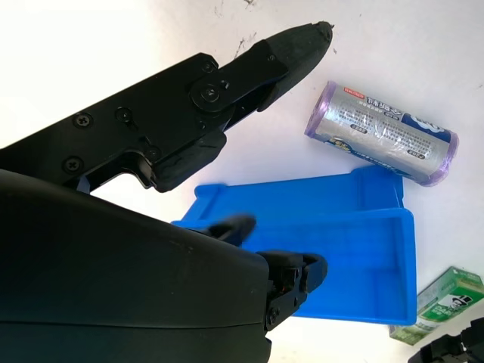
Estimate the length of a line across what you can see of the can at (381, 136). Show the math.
True size ≈ 4.7 cm
Endpoints: (371, 162), (394, 108)
Size in the image = sqrt((394 - 371)^2 + (162 - 108)^2) = 59 px
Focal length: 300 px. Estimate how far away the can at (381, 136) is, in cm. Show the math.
Distance from the camera = focal length * true size / size in the image = 300 * 4.7 / 59 = 23.9 cm
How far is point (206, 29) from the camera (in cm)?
26.4
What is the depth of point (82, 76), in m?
0.328
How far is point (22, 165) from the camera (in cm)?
6.5
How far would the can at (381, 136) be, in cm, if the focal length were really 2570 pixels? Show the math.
Distance from the camera = focal length * true size / size in the image = 2570 * 4.7 / 59 = 204.7 cm
